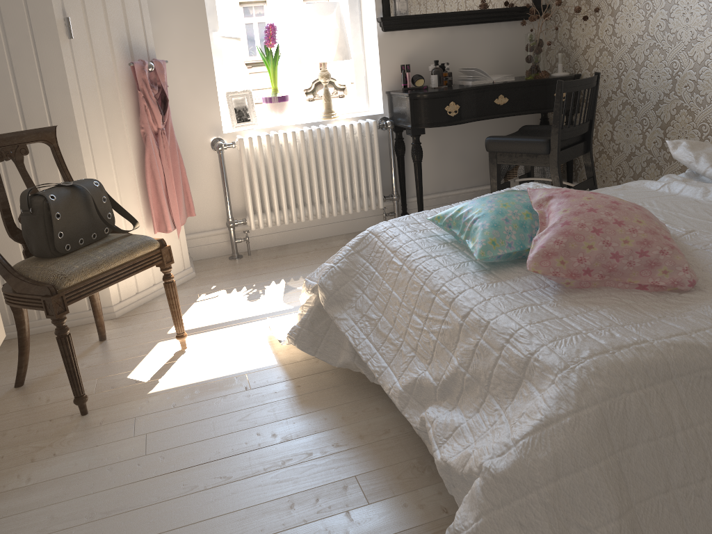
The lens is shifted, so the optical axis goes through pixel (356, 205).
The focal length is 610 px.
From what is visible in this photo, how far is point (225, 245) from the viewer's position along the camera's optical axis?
139 inches

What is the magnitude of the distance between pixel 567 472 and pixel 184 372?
1.59 meters

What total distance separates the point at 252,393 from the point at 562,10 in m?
2.70

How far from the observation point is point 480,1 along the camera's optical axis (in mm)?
3700

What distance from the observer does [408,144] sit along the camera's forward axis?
3755 mm

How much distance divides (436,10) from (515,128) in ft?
3.04

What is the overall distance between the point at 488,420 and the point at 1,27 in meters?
2.35

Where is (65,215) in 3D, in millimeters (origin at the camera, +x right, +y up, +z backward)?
(-982, -34, -2070)

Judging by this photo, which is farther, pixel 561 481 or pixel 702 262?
pixel 702 262

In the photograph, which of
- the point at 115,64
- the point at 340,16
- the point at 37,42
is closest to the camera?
the point at 37,42

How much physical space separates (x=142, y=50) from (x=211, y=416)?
5.80 feet

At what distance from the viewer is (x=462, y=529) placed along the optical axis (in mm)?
975

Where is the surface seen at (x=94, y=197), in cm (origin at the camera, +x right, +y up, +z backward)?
(-94, 3, -220)

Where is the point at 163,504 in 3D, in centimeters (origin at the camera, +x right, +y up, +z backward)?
(-49, -76, -156)

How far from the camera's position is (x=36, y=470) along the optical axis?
1.74 meters

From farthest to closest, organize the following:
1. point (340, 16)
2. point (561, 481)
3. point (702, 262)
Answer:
point (340, 16)
point (702, 262)
point (561, 481)

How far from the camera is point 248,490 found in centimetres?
158

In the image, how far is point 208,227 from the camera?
11.4 feet

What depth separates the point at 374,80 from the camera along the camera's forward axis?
3725 millimetres

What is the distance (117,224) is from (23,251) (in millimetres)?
569

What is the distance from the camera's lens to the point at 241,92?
3.46 metres

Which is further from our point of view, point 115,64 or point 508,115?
point 508,115

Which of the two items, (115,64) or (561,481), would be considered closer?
(561,481)
